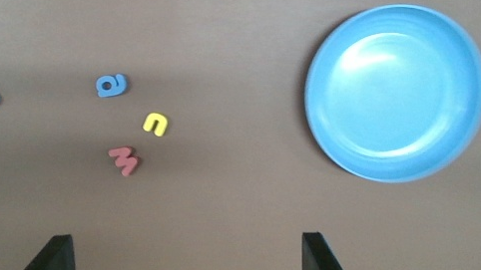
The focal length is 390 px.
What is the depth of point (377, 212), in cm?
46.2
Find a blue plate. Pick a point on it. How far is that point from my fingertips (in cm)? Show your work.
Where the fingertips would meet: pixel (189, 238), depth ~ 16.4 cm
Blue plate: pixel (397, 81), depth ~ 43.8 cm
Ahead = object depth - fingertip depth = 43.8 - 16.4 = 27.4 cm
Right of the fingertips ~ 21.9 cm
Down from the fingertips ~ -7.9 cm
Total distance = sqrt(ahead**2 + right**2 + down**2) = sqrt(27.4**2 + 21.9**2 + (-7.9)**2) = 36.0 cm
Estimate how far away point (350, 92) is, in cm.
43.9
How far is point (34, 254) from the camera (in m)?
0.469
